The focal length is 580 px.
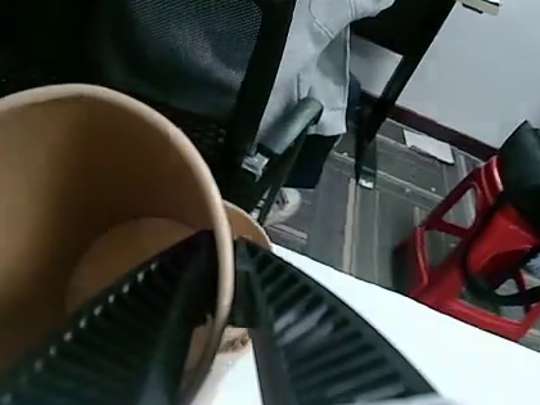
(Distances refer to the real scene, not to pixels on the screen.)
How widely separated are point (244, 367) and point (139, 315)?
0.36m

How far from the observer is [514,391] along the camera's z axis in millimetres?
517

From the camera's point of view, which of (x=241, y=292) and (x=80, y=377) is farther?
(x=241, y=292)

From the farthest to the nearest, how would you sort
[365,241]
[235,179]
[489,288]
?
[365,241] → [489,288] → [235,179]

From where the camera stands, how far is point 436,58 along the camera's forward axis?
2.22 metres

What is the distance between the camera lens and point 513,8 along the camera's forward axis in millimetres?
2042

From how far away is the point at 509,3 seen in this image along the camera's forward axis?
6.673 feet

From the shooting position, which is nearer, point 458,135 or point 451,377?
point 451,377

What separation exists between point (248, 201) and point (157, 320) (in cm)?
71.0

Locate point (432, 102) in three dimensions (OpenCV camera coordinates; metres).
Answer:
(0.645, -0.399, 2.328)

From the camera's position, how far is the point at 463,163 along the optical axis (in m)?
2.29

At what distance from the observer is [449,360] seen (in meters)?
0.52

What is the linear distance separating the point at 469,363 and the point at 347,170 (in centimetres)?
152.5

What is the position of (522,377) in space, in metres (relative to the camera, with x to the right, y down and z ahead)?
(0.217, 0.150, 0.530)

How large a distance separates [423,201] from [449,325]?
5.049ft

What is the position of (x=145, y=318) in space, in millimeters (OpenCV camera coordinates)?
(-21, 20, 102)

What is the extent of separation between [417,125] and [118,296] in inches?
94.24

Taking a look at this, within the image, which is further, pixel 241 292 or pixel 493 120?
pixel 493 120

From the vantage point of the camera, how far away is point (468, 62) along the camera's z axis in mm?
2191

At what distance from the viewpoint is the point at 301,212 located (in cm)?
178.9

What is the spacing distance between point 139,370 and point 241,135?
2.075ft

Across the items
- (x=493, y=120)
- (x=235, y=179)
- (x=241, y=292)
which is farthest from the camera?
(x=493, y=120)

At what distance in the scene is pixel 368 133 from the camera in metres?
2.11
